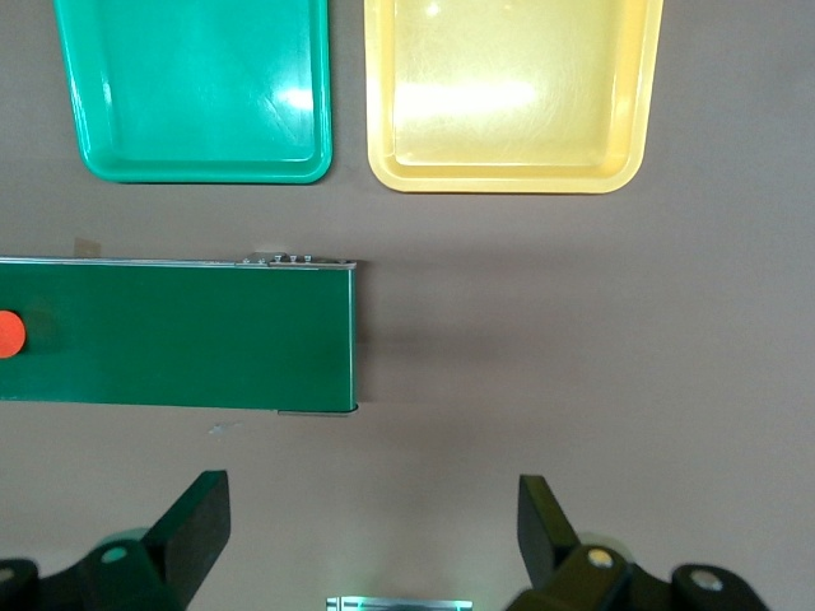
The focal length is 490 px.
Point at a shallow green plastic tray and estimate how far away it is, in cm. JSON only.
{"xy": [191, 89], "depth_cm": 48.9}
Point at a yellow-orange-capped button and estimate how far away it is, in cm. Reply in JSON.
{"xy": [13, 327], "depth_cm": 48.5}
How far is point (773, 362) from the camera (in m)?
0.55
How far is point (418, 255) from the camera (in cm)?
53.0
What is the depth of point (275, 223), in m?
0.53
